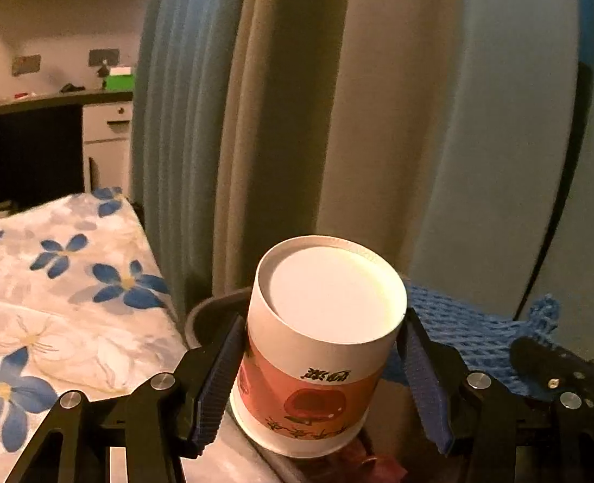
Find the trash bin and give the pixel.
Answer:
(217, 312)

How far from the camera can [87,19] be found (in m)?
1.171

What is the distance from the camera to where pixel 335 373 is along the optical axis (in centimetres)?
9.8

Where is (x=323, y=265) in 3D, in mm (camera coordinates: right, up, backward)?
(9, -9, -120)

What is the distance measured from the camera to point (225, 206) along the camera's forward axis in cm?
46.0

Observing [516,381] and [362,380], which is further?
[516,381]

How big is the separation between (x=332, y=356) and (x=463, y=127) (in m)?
0.254

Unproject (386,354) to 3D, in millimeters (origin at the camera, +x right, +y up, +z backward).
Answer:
(30, -38, -104)

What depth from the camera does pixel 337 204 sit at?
0.371 m

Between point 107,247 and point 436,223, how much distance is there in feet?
1.288

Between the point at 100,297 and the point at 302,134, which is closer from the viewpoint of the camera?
the point at 100,297

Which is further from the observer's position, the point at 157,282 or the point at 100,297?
the point at 157,282

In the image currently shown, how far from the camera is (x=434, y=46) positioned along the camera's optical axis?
0.856 feet

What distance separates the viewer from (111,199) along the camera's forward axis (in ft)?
1.509

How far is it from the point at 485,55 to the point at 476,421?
0.286 meters

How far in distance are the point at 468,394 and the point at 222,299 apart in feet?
0.728

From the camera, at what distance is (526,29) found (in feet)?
0.595

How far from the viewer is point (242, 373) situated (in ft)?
0.409
